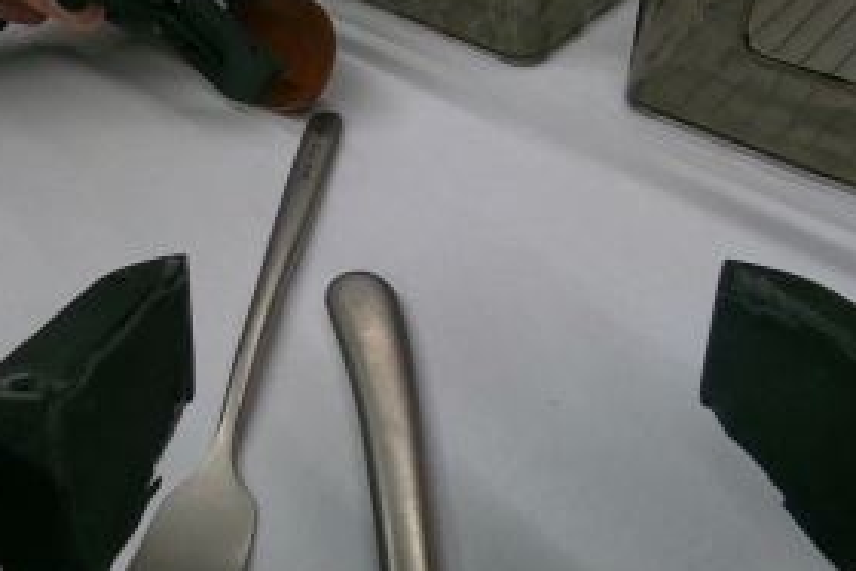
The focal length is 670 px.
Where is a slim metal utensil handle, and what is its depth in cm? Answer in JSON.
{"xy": [365, 316], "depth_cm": 17.0}
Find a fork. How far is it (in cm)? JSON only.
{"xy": [191, 557], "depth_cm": 13.5}
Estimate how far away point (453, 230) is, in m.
0.191
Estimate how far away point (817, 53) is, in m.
0.231
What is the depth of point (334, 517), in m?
0.138
